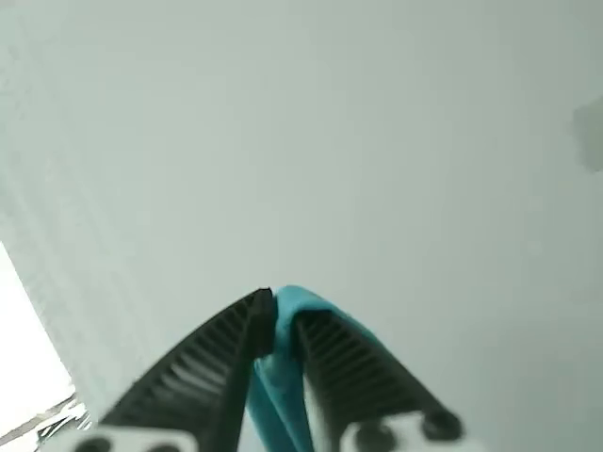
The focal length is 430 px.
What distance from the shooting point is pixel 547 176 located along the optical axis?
27.3 cm

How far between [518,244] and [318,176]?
14.2cm

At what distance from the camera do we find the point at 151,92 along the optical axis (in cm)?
36.4

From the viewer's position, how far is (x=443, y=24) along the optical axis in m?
0.29

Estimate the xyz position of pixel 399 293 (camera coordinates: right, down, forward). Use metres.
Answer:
(0.077, 0.051, 0.306)

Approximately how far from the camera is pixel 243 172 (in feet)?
1.12

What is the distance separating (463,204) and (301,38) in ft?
0.55

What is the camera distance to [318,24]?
1.038ft

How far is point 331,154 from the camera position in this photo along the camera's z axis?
1.040 feet

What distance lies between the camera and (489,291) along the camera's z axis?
0.942ft

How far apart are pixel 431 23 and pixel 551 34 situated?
2.90 inches

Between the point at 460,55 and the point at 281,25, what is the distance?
13.2 centimetres

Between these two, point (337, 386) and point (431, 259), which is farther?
point (431, 259)

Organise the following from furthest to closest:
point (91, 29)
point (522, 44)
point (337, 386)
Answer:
point (91, 29) → point (522, 44) → point (337, 386)

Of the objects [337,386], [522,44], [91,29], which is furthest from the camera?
[91,29]

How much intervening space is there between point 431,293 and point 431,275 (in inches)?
0.49

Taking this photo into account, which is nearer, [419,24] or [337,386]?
[337,386]

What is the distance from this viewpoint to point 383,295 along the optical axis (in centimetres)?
31.0

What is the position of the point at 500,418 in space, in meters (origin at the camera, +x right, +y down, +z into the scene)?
(0.140, 0.132, 0.289)

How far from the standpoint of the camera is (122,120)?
0.37 metres

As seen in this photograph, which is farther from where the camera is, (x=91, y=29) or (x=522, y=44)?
(x=91, y=29)

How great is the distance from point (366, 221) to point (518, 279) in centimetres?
10.6

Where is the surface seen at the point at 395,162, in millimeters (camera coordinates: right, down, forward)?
(73, -42, 303)
